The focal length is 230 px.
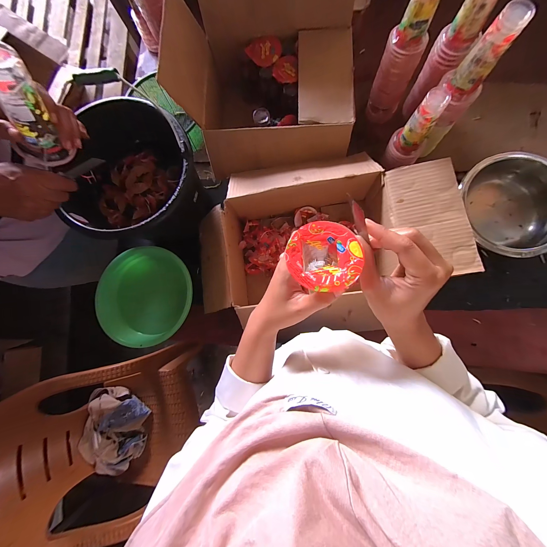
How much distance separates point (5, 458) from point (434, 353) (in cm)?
131.2

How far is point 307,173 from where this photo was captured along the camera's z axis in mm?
514

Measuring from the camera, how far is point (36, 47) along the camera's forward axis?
1.269m

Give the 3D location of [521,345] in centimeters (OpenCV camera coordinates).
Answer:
(54.9, 16.0, 51.2)

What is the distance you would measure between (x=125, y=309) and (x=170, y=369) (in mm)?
508

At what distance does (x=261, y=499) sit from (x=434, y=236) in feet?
1.532

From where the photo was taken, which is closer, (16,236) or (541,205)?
(16,236)

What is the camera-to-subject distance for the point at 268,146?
1.722 feet

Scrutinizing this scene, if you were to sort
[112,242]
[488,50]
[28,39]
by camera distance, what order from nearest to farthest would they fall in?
[488,50]
[112,242]
[28,39]

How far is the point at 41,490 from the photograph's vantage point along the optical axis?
81.8 cm

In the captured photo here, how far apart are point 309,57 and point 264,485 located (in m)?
0.733

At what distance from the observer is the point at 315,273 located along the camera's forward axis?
0.218 m

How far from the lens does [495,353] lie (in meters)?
0.512

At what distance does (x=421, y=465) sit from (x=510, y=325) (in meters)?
0.565

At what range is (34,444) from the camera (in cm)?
83.7

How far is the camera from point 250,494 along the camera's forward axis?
0.165 metres

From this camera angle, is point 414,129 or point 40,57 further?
point 40,57

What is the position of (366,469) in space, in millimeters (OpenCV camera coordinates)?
(61, 127, 150)

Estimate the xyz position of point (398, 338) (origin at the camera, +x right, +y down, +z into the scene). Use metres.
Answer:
(0.135, 0.070, 0.249)

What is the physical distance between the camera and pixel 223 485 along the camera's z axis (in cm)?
18.1

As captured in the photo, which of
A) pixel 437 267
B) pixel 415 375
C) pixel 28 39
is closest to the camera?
pixel 437 267

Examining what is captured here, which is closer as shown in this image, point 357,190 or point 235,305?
point 235,305

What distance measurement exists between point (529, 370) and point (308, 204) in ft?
2.056
